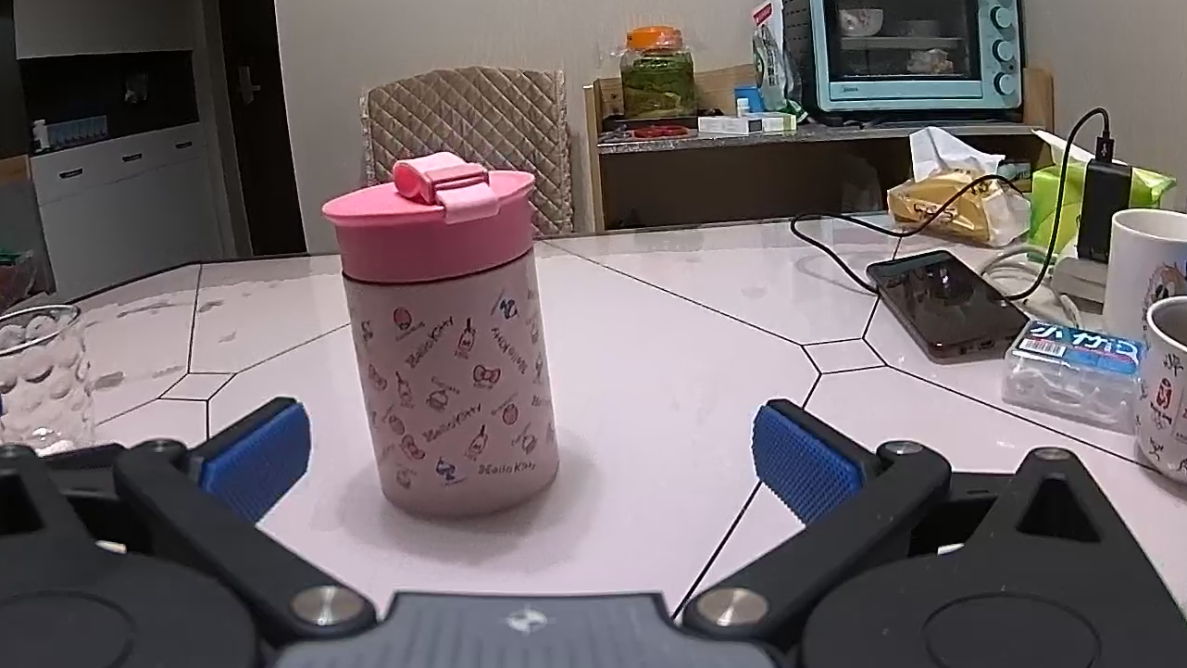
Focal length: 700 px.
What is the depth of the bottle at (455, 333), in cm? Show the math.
Real size ≈ 8.0 cm
Opposite edges: (355, 355), (541, 316)
Size in the image = √((541 − 355)² + (355 − 316)²) = 190 px
Distance = focal length × real size ÷ size in the image = 700 × 8.0 ÷ 190 = 29.5 cm
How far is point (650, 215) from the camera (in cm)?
139.9
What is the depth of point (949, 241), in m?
0.59
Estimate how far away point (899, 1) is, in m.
1.09
